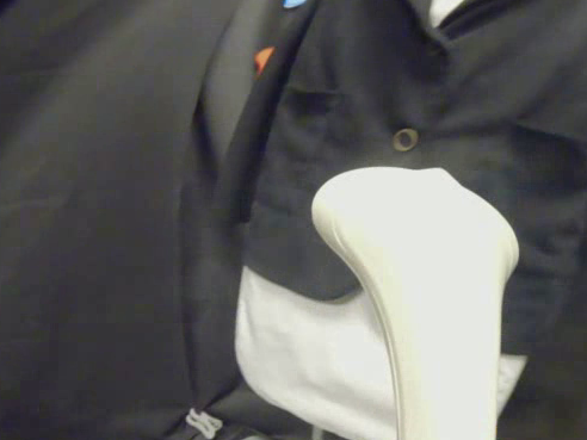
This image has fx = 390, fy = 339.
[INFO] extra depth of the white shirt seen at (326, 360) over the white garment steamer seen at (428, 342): 24 cm
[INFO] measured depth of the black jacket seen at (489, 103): 30 cm
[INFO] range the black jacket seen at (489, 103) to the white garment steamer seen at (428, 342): 28 cm
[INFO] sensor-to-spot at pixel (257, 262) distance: 40 cm
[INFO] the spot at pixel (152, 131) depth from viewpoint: 91 cm
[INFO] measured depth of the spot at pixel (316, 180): 37 cm
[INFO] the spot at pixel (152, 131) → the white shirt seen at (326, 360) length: 82 cm
